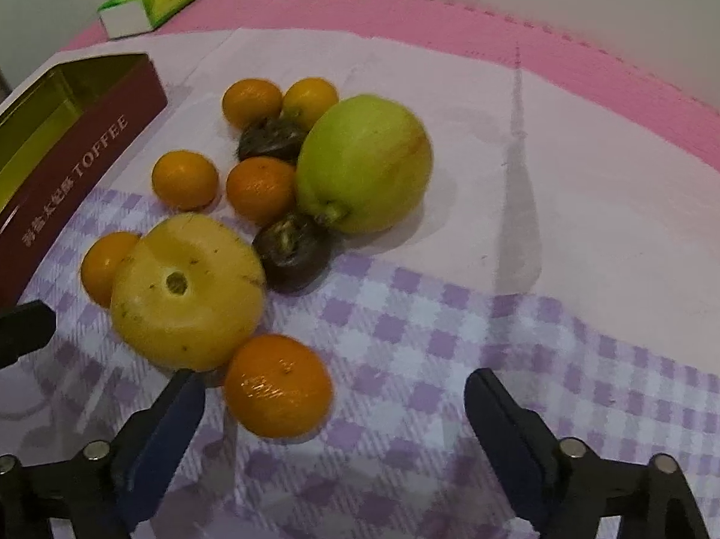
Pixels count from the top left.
The width across the green pear works out to 6 centimetres.
The distance separating the orange at (279, 391) and the green pear at (366, 159) is roughly 10 centimetres.
Side to side, the width of the orange at (279, 391) is about 4 centimetres.
